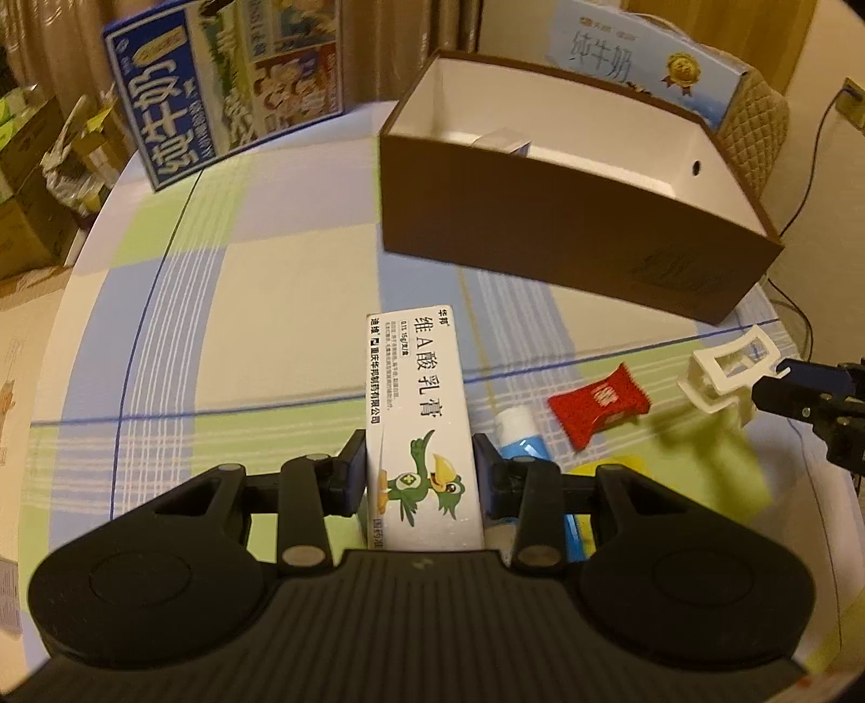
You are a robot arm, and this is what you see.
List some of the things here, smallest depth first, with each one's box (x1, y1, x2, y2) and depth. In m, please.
cardboard box: [366, 305, 484, 551]; 0.126 m
blue tube: [495, 406, 586, 562]; 0.244 m
cardboard box: [380, 52, 782, 324]; 0.249 m
red candy packet: [548, 363, 651, 450]; 0.257 m
blue milk carton box: [103, 0, 343, 190]; 0.333 m
blue milk carton box: [547, 0, 746, 131]; 0.389 m

